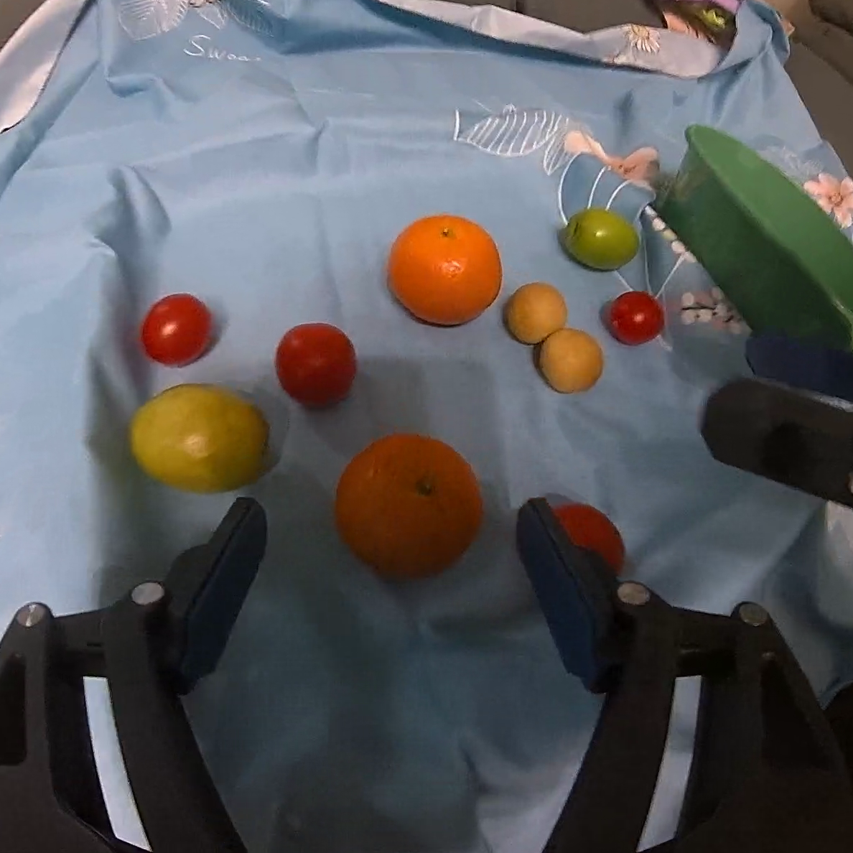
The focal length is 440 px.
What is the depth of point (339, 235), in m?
0.203
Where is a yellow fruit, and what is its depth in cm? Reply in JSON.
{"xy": [534, 310], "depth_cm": 17.0}
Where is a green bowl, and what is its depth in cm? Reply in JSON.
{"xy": [754, 242], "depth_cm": 15.0}
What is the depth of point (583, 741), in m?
0.093
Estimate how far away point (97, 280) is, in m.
0.138
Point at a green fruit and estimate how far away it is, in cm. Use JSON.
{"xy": [598, 239], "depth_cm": 19.9}
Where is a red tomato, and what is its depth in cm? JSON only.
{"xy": [315, 355], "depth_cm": 14.3}
